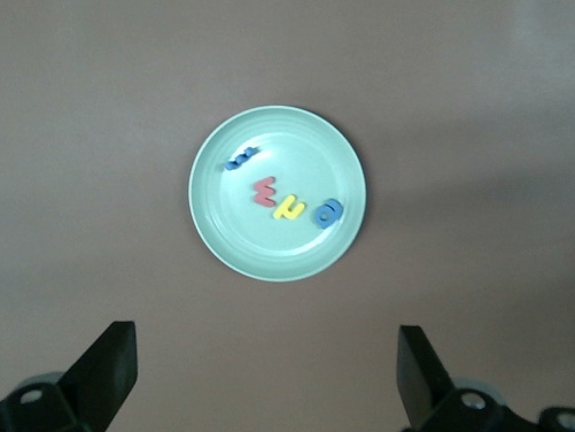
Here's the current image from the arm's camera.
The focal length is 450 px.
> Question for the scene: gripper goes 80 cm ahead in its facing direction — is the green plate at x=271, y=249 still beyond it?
No.
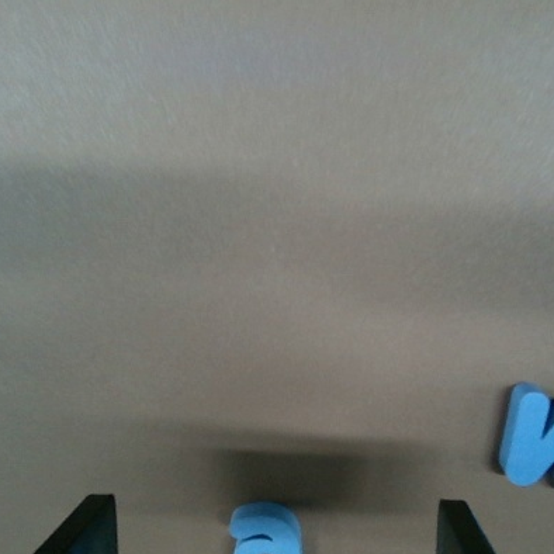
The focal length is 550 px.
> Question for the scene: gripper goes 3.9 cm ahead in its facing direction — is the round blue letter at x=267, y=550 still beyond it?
No.
